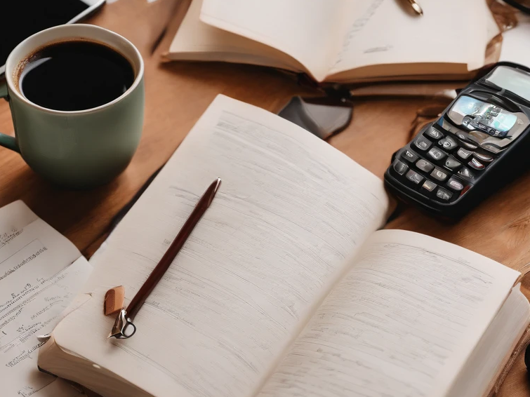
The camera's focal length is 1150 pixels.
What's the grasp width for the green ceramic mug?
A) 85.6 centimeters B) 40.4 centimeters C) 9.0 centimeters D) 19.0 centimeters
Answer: C
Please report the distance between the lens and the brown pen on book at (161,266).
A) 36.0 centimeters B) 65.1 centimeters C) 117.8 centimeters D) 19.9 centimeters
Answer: B
